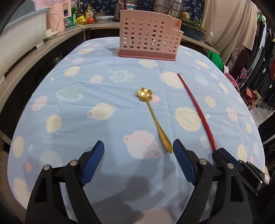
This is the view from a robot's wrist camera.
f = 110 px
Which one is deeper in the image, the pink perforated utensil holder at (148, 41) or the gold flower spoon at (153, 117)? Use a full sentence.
Of the gold flower spoon at (153, 117) and the pink perforated utensil holder at (148, 41), the camera is farther from the pink perforated utensil holder.
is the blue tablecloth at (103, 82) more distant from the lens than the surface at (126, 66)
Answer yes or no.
no
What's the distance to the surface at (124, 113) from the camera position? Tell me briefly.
The surface at (124, 113) sits 16.3 centimetres from the camera.
